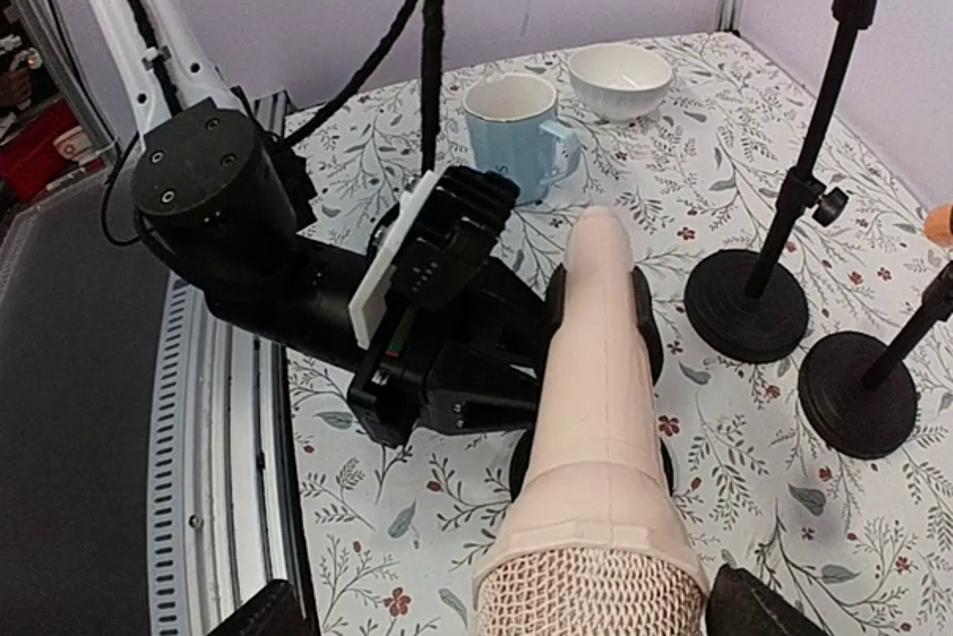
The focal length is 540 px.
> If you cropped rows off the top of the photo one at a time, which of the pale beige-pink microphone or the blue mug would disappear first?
the blue mug
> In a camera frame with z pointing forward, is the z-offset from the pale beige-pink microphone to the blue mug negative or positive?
positive
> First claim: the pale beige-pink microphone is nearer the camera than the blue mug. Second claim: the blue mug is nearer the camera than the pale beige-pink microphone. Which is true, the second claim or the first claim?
the first claim
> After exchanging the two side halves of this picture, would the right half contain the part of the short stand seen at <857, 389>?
no
